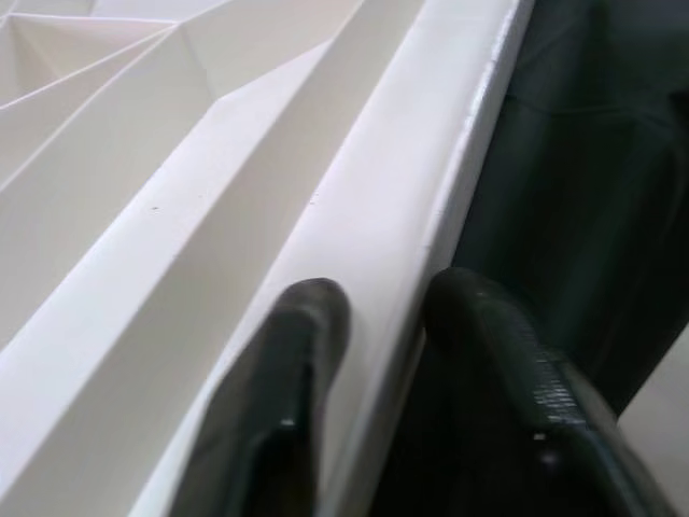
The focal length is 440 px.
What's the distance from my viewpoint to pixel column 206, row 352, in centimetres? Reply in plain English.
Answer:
It's about 10.5 cm away.
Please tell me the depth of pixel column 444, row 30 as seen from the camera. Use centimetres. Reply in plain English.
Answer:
Close to 18.1 cm.
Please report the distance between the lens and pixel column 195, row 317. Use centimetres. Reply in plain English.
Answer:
Roughly 10.4 cm from the viewpoint.
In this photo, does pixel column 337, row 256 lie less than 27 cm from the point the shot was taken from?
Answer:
Yes
